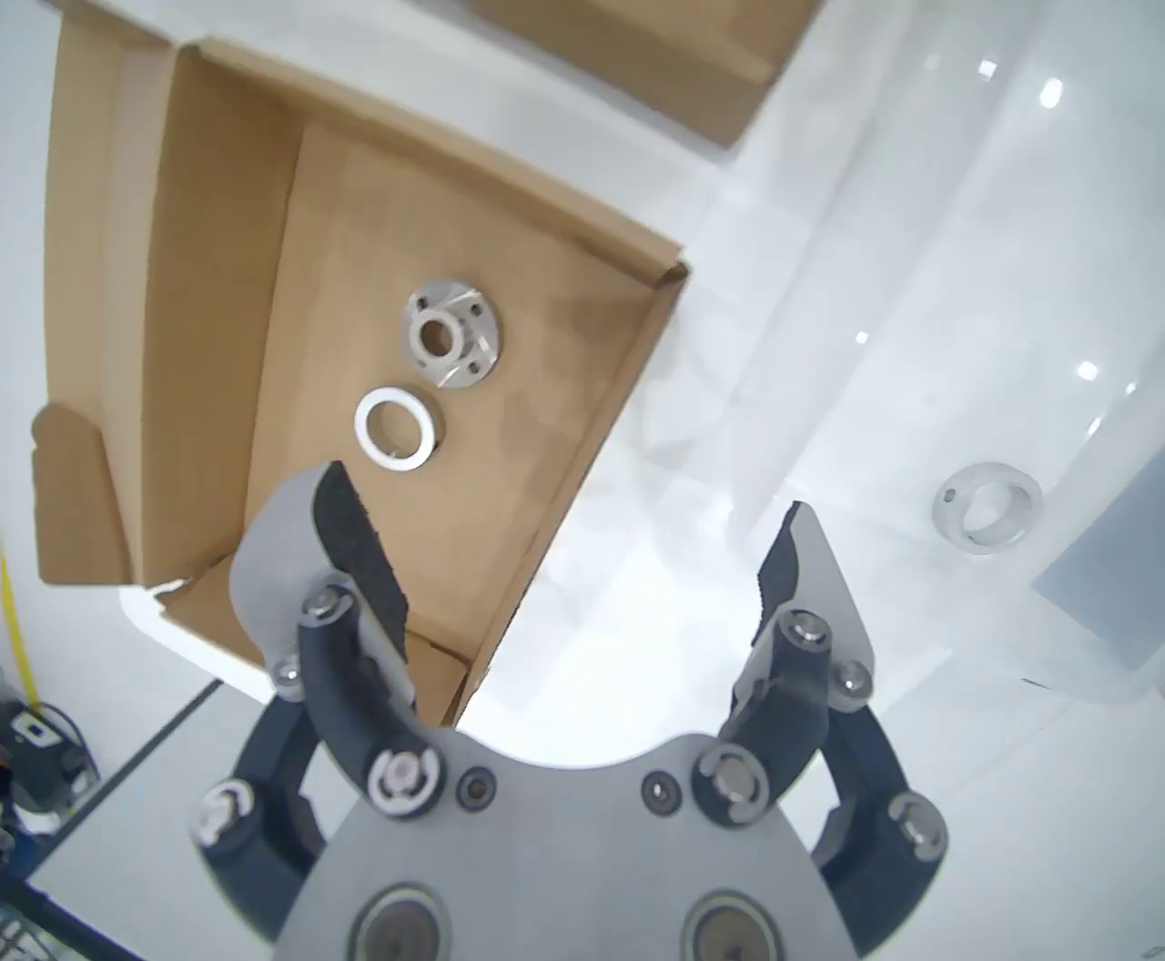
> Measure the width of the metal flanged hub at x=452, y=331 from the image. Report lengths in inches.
1.8 in
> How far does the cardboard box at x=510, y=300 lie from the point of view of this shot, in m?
0.225 m
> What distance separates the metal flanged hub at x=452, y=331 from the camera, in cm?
21.6 cm
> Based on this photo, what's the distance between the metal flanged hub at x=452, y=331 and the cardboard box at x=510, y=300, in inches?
1.4 in
